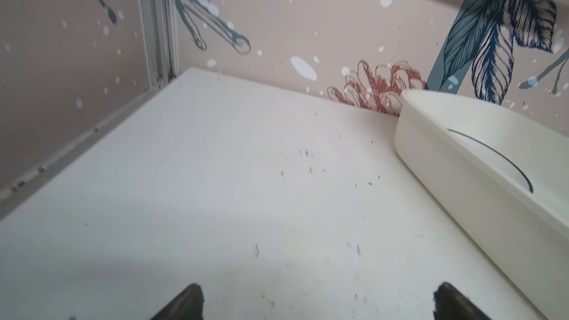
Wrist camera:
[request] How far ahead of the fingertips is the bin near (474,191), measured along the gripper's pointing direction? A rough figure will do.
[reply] 16 cm
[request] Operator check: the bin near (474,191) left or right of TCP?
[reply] right
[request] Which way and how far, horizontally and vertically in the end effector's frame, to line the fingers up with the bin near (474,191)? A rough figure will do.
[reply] 18 cm to the right, 6 cm down
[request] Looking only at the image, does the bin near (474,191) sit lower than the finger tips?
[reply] no
